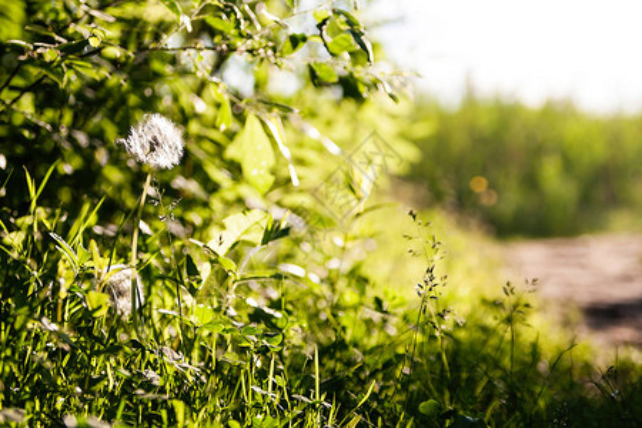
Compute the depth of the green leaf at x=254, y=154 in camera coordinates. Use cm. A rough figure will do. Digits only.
68
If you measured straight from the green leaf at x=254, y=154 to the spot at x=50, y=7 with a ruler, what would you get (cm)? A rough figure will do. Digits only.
21
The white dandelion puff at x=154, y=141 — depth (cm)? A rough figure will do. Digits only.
59
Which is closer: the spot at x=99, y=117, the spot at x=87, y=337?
spot at x=87, y=337
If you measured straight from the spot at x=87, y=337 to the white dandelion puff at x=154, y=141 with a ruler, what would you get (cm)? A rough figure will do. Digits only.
15
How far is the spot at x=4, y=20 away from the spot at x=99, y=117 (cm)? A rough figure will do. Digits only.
13
